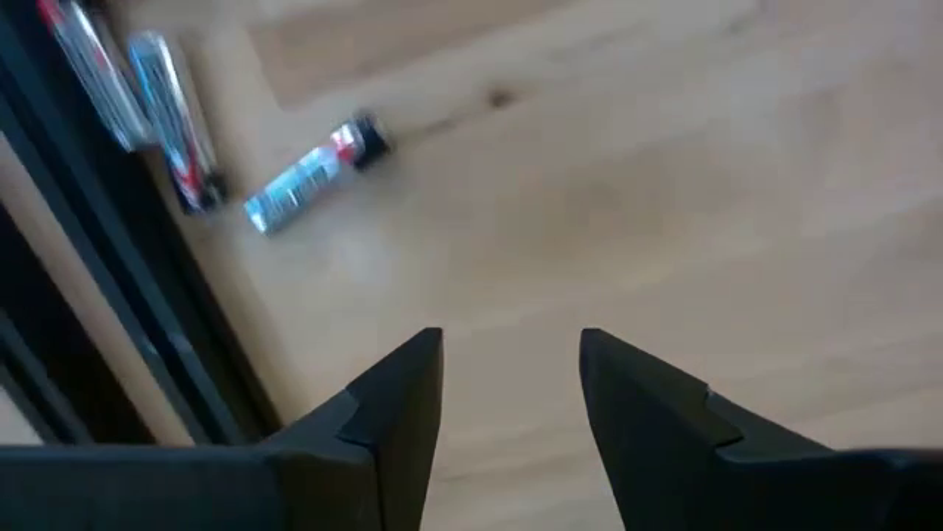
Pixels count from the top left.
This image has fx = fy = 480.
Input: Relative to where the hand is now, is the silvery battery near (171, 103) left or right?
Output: left
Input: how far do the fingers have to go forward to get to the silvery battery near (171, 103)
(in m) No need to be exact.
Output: 0.05
